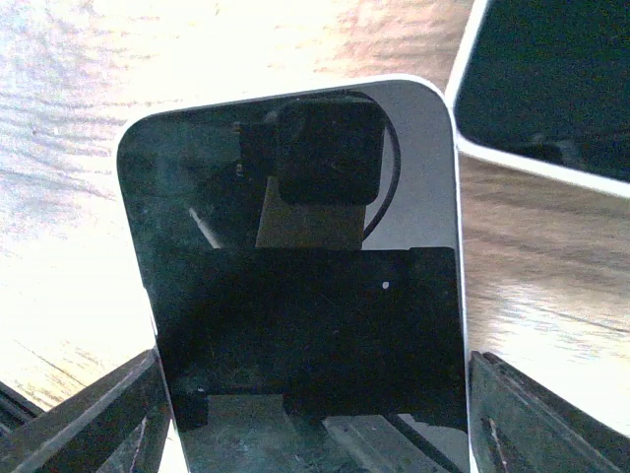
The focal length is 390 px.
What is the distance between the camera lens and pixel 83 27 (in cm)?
22.1

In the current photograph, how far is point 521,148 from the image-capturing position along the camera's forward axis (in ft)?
0.386

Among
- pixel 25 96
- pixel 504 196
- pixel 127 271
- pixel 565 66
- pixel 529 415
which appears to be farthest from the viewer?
pixel 25 96

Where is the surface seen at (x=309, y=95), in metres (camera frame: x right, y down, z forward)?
(-0.001, -0.028, 0.075)

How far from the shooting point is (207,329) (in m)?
0.087

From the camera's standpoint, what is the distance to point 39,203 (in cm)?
26.6

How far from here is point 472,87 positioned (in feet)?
0.399

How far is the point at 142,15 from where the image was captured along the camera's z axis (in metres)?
0.198

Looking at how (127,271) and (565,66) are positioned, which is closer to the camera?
(565,66)

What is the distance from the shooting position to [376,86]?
0.244 feet

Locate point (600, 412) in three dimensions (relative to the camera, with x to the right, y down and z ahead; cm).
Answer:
(9.6, 5.9, 12.7)

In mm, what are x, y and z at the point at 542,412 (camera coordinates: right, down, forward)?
(39, 30, 65)

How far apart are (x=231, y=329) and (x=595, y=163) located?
11.1cm

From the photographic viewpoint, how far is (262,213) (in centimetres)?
8.1

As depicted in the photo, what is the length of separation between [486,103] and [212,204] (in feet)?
0.304

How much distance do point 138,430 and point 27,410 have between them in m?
0.323

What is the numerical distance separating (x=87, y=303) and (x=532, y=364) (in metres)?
0.258

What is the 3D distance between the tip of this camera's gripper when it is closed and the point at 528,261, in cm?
8.5

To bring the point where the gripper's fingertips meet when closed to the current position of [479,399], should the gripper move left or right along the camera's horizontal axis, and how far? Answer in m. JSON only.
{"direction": "right", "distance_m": 0.037}

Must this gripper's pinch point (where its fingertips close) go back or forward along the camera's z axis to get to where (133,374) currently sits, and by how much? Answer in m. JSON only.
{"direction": "back", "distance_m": 0.017}

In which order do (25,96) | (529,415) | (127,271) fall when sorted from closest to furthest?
(529,415) → (127,271) → (25,96)

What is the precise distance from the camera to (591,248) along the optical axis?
122 mm

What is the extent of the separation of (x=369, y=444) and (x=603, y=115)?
10.9 centimetres

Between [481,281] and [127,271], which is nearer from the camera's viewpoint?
[481,281]

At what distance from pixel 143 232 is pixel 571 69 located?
123mm

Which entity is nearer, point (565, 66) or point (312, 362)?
point (312, 362)

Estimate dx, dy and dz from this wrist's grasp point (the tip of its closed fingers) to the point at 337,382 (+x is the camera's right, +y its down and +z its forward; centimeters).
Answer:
(0.4, -0.1, -0.8)
